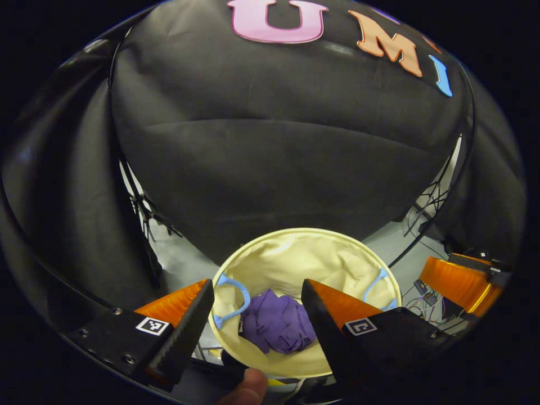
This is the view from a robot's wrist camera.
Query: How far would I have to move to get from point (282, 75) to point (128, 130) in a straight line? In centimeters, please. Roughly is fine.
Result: 45 cm.
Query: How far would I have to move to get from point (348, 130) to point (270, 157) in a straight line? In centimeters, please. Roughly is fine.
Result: 25 cm.
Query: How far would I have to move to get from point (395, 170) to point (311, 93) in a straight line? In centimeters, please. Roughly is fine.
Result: 43 cm.
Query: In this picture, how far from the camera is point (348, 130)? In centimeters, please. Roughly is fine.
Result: 45 cm.
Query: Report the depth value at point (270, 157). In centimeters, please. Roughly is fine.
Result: 49 cm.
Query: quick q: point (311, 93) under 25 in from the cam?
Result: Yes.
